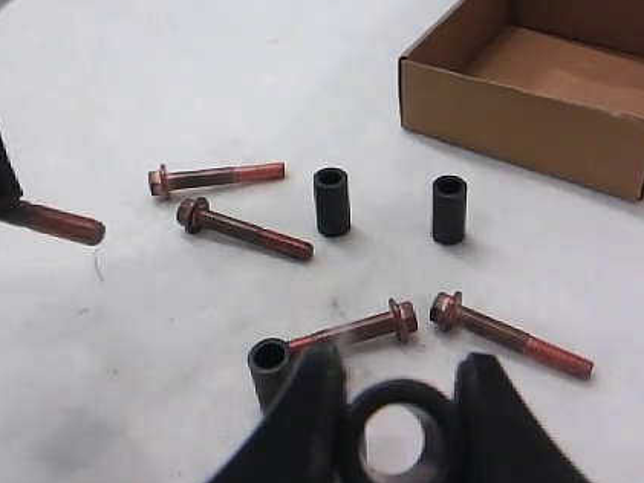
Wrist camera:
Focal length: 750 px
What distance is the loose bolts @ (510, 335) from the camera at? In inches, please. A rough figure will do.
12 in
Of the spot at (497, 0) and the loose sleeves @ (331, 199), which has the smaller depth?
The loose sleeves @ (331, 199)
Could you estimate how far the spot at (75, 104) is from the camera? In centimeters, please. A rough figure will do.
48 cm
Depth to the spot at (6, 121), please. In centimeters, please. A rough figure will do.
47 cm
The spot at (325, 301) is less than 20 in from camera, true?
Yes
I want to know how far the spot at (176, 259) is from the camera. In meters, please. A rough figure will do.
0.38 m
